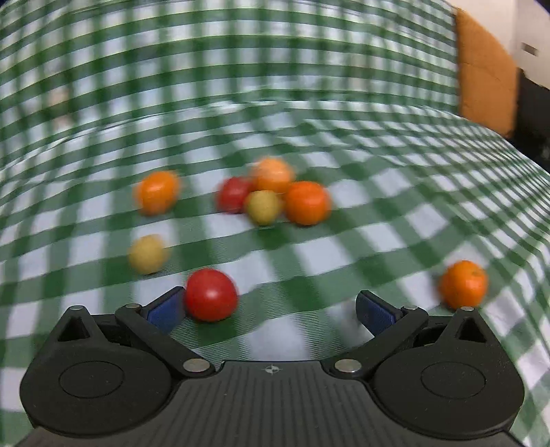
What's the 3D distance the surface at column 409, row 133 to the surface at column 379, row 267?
About 355 mm.
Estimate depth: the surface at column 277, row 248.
About 186 mm.
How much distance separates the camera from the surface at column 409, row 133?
About 404 mm.
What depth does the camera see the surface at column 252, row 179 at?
About 222 mm.
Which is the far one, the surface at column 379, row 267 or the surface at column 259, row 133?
The surface at column 259, row 133.
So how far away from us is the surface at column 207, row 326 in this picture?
About 137 mm.
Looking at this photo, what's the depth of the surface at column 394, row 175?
About 253 mm.
